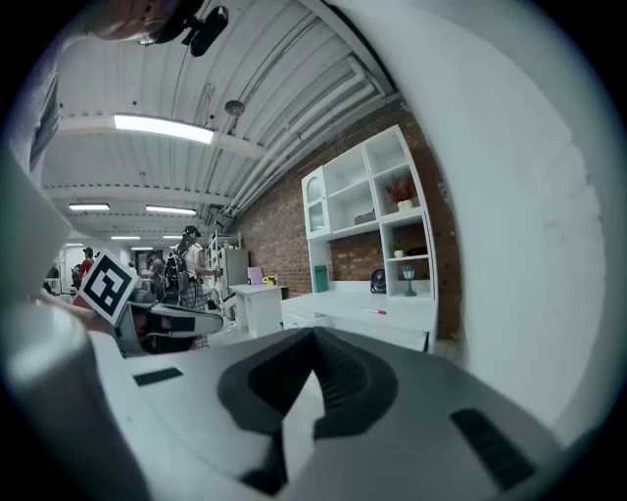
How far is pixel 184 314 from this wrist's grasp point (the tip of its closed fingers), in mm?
173

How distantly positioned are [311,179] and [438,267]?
133.2 centimetres

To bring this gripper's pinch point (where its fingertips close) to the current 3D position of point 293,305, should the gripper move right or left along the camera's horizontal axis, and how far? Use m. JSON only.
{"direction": "left", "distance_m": 0.148}

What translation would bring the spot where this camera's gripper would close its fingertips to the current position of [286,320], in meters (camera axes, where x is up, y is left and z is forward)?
(-0.457, 0.215, 0.958)

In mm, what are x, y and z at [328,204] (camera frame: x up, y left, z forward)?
(425, -111, 1220)

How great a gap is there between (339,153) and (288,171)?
962mm

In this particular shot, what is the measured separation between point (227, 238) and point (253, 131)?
2.408 meters

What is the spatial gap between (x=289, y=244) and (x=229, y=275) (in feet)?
5.231

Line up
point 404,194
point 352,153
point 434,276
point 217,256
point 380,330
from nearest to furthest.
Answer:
1. point 380,330
2. point 434,276
3. point 404,194
4. point 352,153
5. point 217,256

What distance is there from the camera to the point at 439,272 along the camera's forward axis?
898mm

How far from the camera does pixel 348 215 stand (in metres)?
1.348

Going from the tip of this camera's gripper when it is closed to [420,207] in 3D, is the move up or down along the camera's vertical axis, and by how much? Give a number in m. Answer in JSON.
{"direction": "up", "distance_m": 0.317}

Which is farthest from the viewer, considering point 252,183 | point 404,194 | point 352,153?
point 252,183

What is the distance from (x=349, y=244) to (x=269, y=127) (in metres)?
1.889

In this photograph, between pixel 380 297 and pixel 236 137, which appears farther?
pixel 236 137

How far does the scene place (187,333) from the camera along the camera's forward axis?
0.482 ft

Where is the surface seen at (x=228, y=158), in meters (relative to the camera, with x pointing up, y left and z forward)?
(1.605, 1.452, 2.015)

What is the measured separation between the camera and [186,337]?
0.149m

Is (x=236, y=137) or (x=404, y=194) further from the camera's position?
(x=236, y=137)

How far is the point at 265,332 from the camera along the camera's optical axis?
1808 mm

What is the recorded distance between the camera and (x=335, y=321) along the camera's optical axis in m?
0.825

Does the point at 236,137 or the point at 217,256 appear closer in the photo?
the point at 236,137

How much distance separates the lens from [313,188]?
4.357 feet

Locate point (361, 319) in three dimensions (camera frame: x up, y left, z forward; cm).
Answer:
(-30.3, -20.9, 63.3)

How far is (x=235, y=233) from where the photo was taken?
388.7 centimetres

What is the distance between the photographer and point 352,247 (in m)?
1.411

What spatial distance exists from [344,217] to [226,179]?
268.9 cm
